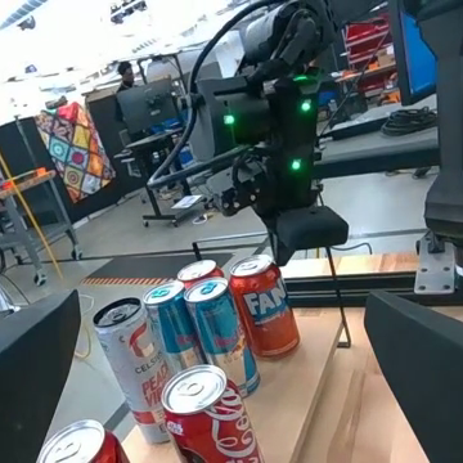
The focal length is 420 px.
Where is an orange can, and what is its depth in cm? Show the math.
Location: (255, 282)
Opposite edges: (248, 259), (280, 355)
Span in the image = sqrt((280 - 248)^2 + (355 - 259)^2) = 101 px
Actual span ≈ 12.8 cm
Distance from the camera = focal length * actual span / span in the image = 420 * 12.8 / 101 = 53.2 cm
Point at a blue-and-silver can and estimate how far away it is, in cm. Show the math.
Location: (210, 301)
Opposite edges: (202, 280), (242, 395)
Span in the image = sqrt((242 - 202)^2 + (395 - 280)^2) = 122 px
Actual span ≈ 13.8 cm
Distance from the camera = focal length * actual span / span in the image = 420 * 13.8 / 122 = 47.5 cm
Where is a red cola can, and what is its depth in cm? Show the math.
Location: (206, 417)
Opposite edges: (171, 435), (244, 408)
Span in the image = sqrt((244 - 171)^2 + (435 - 408)^2) = 78 px
Actual span ≈ 6.0 cm
Distance from the camera = focal length * actual span / span in the image = 420 * 6.0 / 78 = 32.3 cm
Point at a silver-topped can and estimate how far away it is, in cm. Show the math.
Location: (133, 346)
Opposite edges: (118, 381), (167, 359)
Span in the image = sqrt((167 - 118)^2 + (381 - 359)^2) = 54 px
Actual span ≈ 5.4 cm
Distance from the camera = focal length * actual span / span in the image = 420 * 5.4 / 54 = 42.0 cm
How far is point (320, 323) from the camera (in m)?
0.565
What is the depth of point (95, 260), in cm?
430.9
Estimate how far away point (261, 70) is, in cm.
38.0
